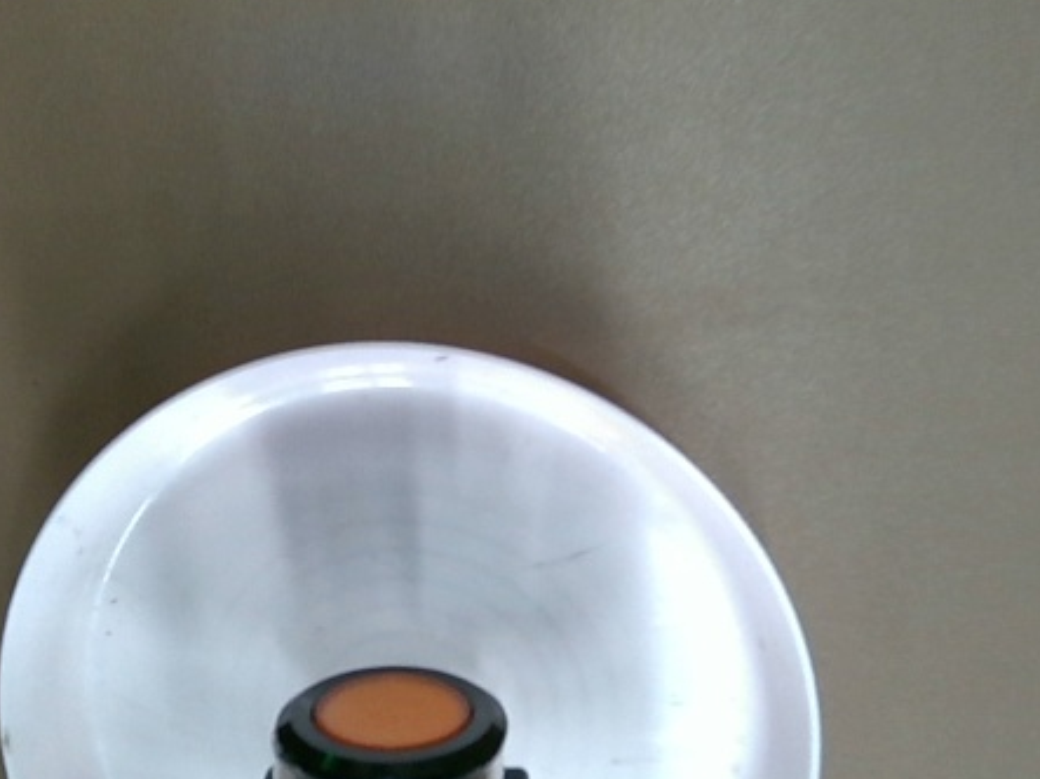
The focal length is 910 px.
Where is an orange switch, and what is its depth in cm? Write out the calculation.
Location: (393, 737)
Edge pixels: (315, 709), (470, 709)
Apparent size = 470 - 315 = 155 px
Physical size ~ 2.4 cm
Distance from the camera = focal length * physical size / apparent size = 910 * 2.4 / 155 = 14.1 cm
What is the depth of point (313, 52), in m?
0.19
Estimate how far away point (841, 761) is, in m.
0.22
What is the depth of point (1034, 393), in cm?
19.4
